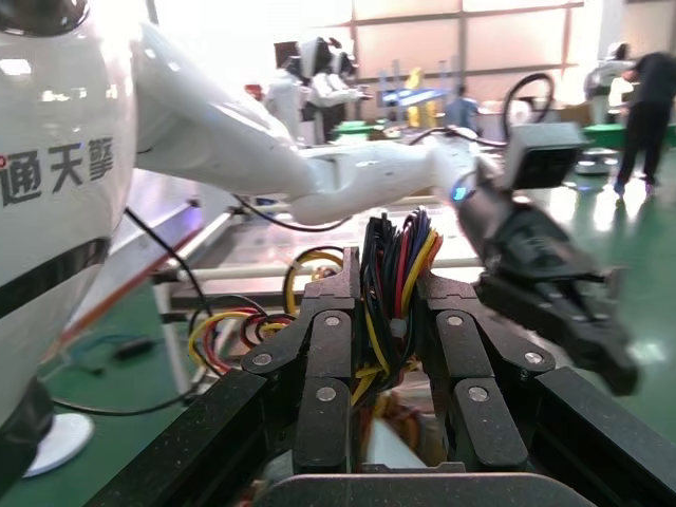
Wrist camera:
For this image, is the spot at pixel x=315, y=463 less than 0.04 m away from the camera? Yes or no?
No.

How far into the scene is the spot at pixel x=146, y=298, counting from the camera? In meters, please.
2.47

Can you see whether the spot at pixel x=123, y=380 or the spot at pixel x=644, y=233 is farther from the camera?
spot at pixel x=644, y=233

